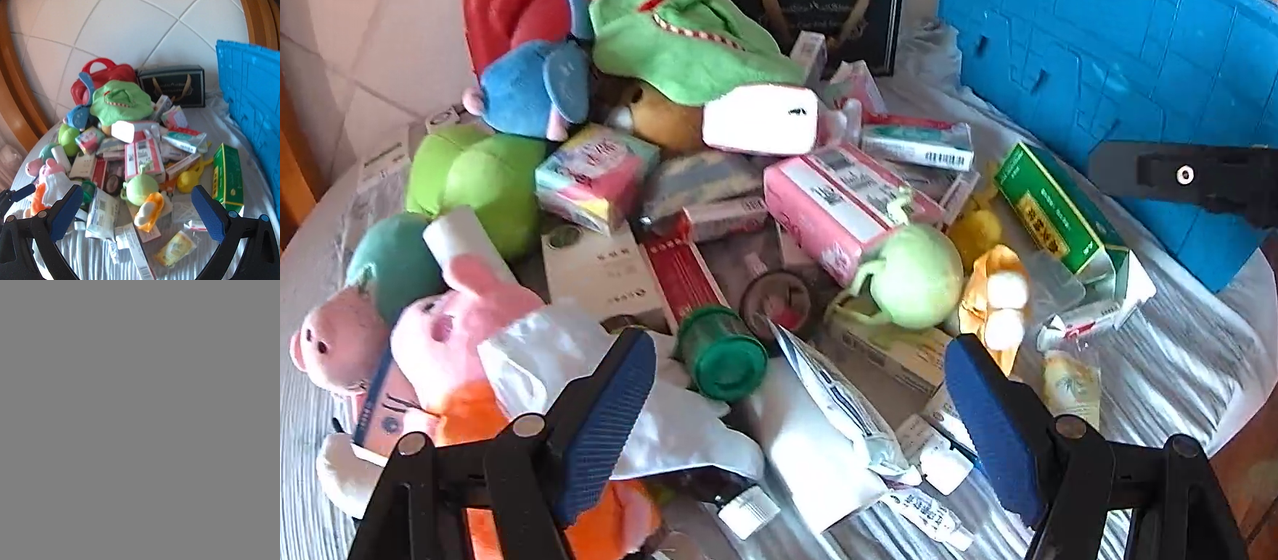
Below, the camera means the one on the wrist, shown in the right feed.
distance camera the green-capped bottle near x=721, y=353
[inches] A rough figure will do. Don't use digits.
Eight inches
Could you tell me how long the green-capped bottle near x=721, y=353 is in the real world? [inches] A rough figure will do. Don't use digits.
Two inches
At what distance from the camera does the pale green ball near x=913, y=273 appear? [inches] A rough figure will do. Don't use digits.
Ten inches
